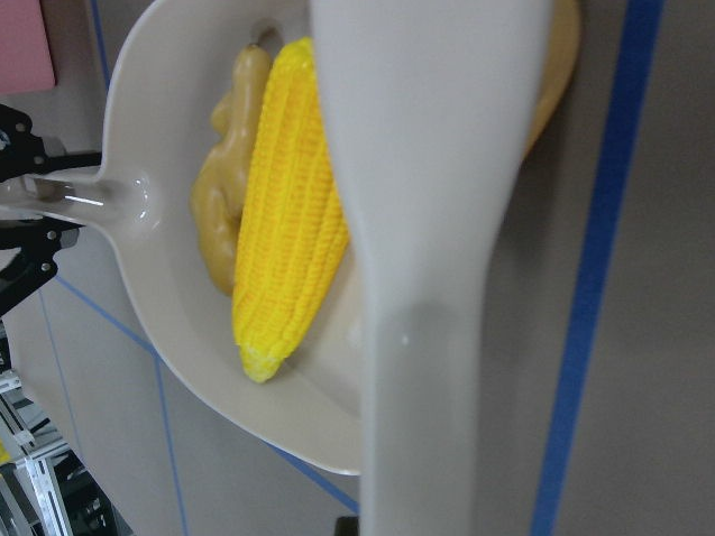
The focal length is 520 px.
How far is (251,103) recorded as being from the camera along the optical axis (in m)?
0.251

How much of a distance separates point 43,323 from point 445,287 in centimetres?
90.8

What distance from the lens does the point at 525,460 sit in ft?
0.745

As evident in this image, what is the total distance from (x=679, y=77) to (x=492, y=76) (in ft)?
0.267

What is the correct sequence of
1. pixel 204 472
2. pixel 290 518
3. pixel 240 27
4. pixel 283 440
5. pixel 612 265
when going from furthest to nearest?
pixel 204 472
pixel 290 518
pixel 283 440
pixel 240 27
pixel 612 265

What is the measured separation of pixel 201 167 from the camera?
28.4cm

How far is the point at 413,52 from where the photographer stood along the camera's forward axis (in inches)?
4.08

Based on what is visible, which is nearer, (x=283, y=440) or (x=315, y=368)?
(x=283, y=440)

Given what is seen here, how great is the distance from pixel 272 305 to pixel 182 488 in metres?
0.419

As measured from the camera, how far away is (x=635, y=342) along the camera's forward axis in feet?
0.587

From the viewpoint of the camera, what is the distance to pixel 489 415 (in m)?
0.235

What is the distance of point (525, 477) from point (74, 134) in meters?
0.500

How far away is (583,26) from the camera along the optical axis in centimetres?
16.3

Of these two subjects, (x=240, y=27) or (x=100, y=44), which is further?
(x=100, y=44)

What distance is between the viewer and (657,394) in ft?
0.586

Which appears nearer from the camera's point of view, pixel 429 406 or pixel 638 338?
pixel 429 406

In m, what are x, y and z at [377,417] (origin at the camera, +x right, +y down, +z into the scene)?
(0.004, 0.033, 0.115)

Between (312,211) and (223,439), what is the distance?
311 millimetres

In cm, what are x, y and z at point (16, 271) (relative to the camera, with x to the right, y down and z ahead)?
(-19.8, 0.2, 30.2)

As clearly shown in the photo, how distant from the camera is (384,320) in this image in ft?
0.377

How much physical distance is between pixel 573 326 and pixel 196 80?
212 millimetres

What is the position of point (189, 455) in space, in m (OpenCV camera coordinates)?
(-0.172, 0.192, 0.532)

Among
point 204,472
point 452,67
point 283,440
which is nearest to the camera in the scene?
point 452,67
